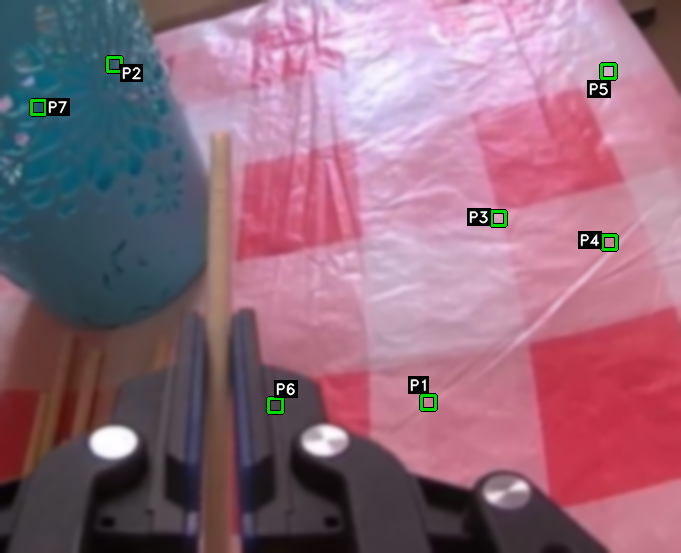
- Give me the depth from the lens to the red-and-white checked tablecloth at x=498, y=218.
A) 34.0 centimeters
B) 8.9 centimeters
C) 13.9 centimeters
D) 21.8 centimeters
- D)
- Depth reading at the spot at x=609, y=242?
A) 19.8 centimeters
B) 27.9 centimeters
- A)
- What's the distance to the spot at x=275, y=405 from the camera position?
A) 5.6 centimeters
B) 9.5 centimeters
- B)
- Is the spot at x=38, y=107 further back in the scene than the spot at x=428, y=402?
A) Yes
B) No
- B)
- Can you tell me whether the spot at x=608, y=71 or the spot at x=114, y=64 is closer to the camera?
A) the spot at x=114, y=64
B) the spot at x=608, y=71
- A)
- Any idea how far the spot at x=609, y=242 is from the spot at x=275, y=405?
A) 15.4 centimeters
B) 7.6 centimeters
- A)
